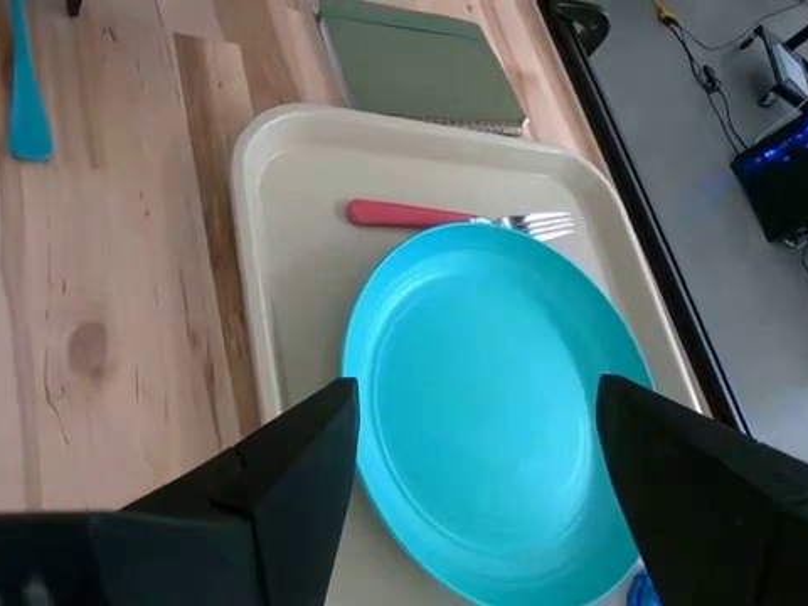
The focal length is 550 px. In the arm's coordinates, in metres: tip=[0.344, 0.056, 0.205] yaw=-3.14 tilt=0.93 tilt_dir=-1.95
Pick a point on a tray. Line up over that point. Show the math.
Tray: pixel (324, 157)
Where the gripper would land: (271, 504)
Gap right in the picture ~ 0.004 m
Gap up in the picture ~ 0.234 m
Picture right, in the arm's axes = (cos(yaw), sin(yaw)) = (cos(-3.14), sin(-3.14)) = (-1.000, -0.002)
Picture up, in the arm's axes = (-sin(yaw), cos(yaw)) = (0.002, -1.000)
Move = gap right * picture right + gap up * picture up = 0.004 * (-1.000, -0.002) + 0.234 * (0.002, -1.000) = (-0.004, -0.234) m
Target = tip + move = (0.344, 0.056) + (-0.004, -0.234) = (0.340, -0.178) m
Distance to move = sqrt((-0.004)**2 + (-0.234)**2) = 0.234 m
Lined up before moving (within 0.02 m)? 0.234 >= 0.02, so no
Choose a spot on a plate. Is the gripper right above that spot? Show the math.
Plate: pixel (487, 330)
Where the gripper would land: (271, 504)
Gap right in the picture ~ 0.135 m
Gap up in the picture ~ 0.126 m
Picture right, in the arm's axes = (cos(yaw), sin(yaw)) = (cos(-3.14), sin(-3.14)) = (-1.000, -0.002)
Picture up, in the arm's axes = (-sin(yaw), cos(yaw)) = (0.002, -1.000)
Move = gap right * picture right + gap up * picture up = 0.135 * (-1.000, -0.002) + 0.126 * (0.002, -1.000) = (-0.135, -0.126) m
Target = tip + move = (0.344, 0.056) + (-0.135, -0.126) = (0.209, -0.070) m
Distance to move = sqrt((-0.135)**2 + (-0.126)**2) = 0.185 m
Lined up (within 0.02 m)? 0.185 >= 0.02, so no
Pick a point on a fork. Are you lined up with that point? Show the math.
Fork: pixel (372, 212)
Where the gripper would land: (271, 504)
Gap right in the picture ~ 0.041 m
Gap up in the picture ~ 0.194 m
Picture right, in the arm's axes = (cos(yaw), sin(yaw)) = (cos(-3.14), sin(-3.14)) = (-1.000, -0.002)
Picture up, in the arm's axes = (-sin(yaw), cos(yaw)) = (0.002, -1.000)
Move = gap right * picture right + gap up * picture up = 0.041 * (-1.000, -0.002) + 0.194 * (0.002, -1.000) = (-0.041, -0.194) m
Target = tip + move = (0.344, 0.056) + (-0.041, -0.194) = (0.303, -0.138) m
Distance to move = sqrt((-0.041)**2 + (-0.194)**2) = 0.198 m
Lined up (within 0.02 m)? 0.198 >= 0.02, so no
